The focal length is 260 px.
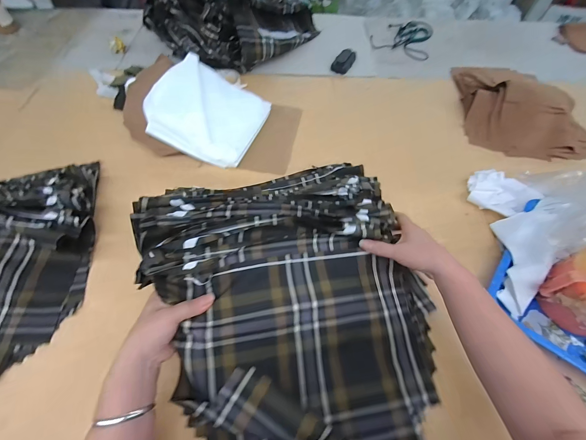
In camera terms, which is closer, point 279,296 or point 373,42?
point 279,296

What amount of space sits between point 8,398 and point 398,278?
572 mm

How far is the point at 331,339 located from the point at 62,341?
0.401 meters

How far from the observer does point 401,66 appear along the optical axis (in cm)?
75.8

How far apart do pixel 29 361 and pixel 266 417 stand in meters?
0.355

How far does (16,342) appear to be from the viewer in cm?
37.9

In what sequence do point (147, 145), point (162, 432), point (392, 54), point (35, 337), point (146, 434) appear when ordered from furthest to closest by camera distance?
point (392, 54) → point (147, 145) → point (35, 337) → point (162, 432) → point (146, 434)

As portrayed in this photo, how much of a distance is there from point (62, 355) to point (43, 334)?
46 millimetres

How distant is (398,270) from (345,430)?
0.755 ft

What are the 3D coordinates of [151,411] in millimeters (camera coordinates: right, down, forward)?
(-163, 220, 297)

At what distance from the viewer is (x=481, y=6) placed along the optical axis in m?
1.721

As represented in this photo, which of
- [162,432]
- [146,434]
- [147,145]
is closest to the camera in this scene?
[146,434]

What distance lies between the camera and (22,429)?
331mm

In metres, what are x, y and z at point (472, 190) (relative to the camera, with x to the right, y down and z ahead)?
(0.364, -0.059, 0.532)

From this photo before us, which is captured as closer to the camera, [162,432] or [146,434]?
[146,434]

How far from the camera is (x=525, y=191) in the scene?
0.510 meters

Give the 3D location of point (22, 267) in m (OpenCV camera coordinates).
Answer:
(-0.445, 0.078, 0.426)

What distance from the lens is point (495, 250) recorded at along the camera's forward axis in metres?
0.464

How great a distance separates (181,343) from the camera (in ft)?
1.055

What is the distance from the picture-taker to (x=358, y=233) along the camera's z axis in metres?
0.385

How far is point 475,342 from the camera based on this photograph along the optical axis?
313mm

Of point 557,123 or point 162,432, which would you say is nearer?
point 162,432

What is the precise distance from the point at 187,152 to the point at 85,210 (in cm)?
22.2
